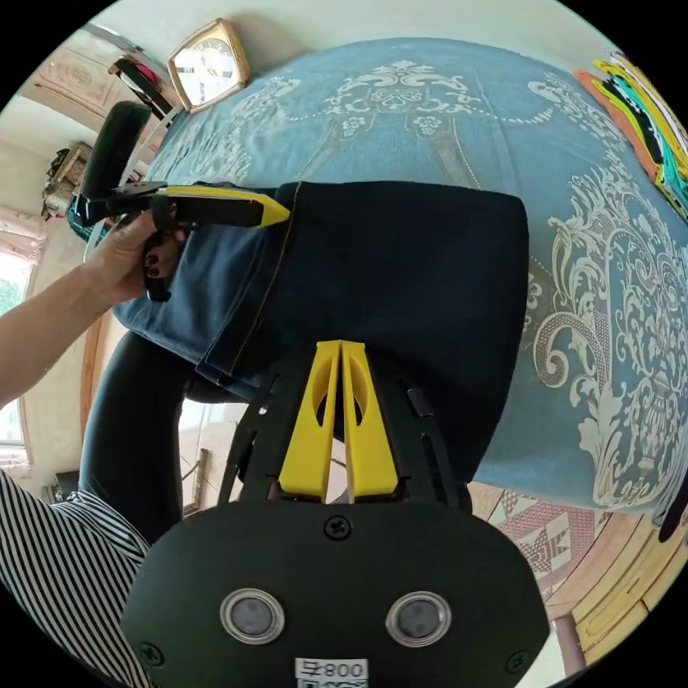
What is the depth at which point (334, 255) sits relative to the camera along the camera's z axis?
224 mm

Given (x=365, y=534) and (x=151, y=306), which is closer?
(x=365, y=534)

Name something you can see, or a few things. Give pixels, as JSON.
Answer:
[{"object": "clock", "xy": [208, 61]}]

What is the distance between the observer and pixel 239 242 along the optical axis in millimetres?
303

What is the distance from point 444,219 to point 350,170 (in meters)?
0.183

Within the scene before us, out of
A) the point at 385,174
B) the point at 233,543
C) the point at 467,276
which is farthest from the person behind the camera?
the point at 385,174

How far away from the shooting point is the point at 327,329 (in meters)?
0.222

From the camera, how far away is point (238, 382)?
24.0cm

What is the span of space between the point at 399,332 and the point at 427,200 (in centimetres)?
13.7

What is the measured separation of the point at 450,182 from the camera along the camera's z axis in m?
0.231

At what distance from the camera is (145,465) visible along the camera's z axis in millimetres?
288

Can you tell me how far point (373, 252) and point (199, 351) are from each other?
10.54 inches

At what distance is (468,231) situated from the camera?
18.1cm

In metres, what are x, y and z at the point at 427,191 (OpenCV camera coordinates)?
(0.085, -0.154, 0.196)

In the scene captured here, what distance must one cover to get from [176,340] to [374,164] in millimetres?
400

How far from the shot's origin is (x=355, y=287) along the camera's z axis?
0.214 m

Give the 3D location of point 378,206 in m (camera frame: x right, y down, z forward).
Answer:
(0.036, -0.142, 0.213)

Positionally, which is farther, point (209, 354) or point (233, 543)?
point (209, 354)
